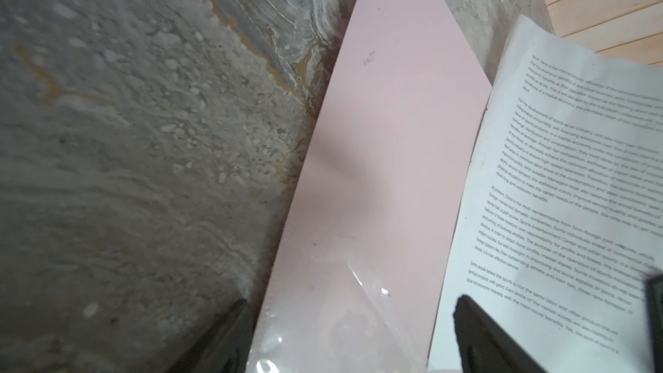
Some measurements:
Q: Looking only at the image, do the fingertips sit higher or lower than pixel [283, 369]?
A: higher
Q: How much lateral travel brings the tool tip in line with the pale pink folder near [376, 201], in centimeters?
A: right: 1.4 cm
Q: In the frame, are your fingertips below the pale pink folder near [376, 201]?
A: yes
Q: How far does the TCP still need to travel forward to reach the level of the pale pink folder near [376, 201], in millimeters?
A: about 55 mm
